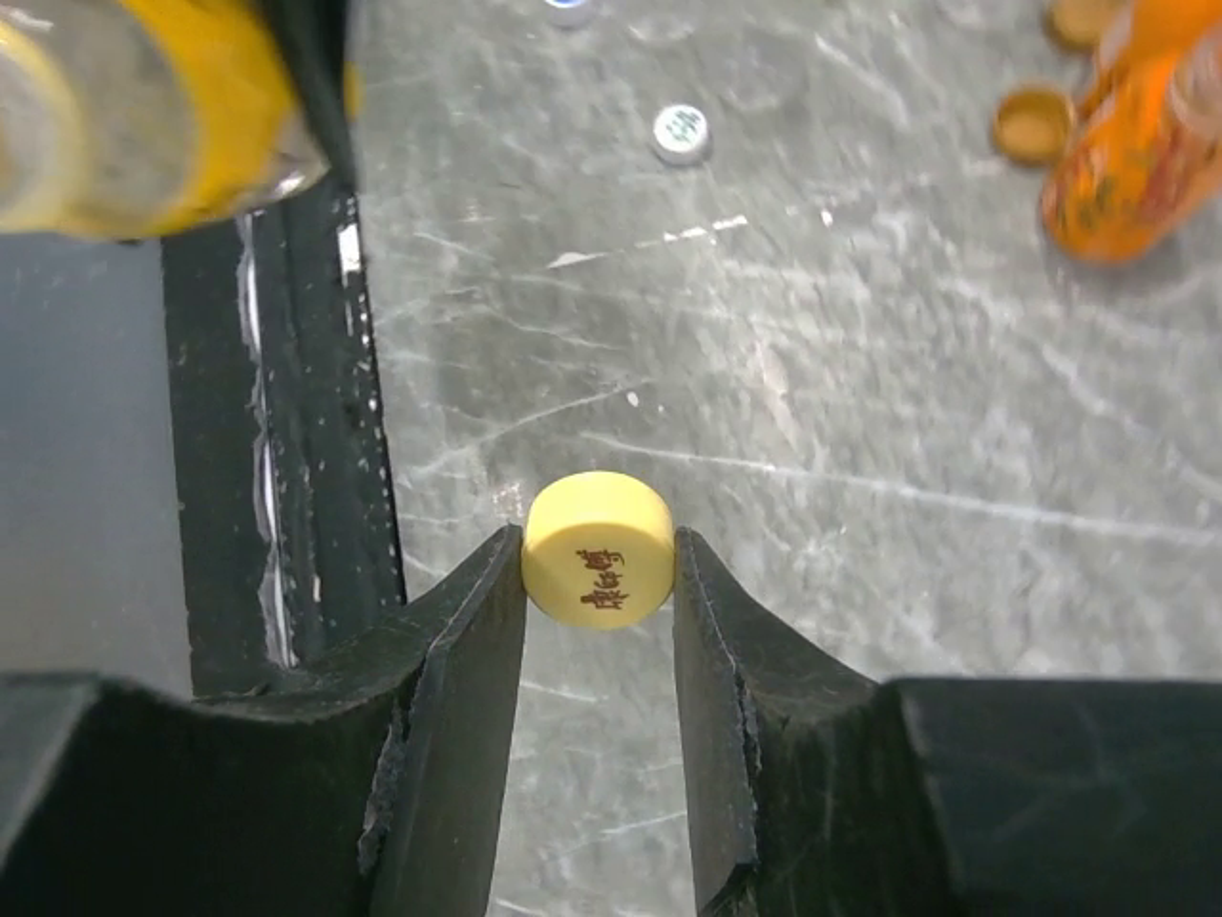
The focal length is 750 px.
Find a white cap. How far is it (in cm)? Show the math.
Pixel: (680, 125)
Opposite edges: (680, 104), (680, 165)
Size in the image = 165 - 104 = 61 px
Actual size ≈ 3.4 cm
Distance = focal length × actual size / size in the image = 750 × 3.4 / 61 = 41.8 cm
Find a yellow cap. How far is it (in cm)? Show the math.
Pixel: (600, 530)
Opposite edges: (524, 550), (673, 550)
Size in the image = 673 - 524 = 149 px
Actual size ≈ 2.7 cm
Distance = focal length × actual size / size in the image = 750 × 2.7 / 149 = 13.6 cm
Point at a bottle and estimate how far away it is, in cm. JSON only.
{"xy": [1138, 170], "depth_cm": 31.3}
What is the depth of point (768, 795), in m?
0.051
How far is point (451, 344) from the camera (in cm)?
40.8
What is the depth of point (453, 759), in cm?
8.8
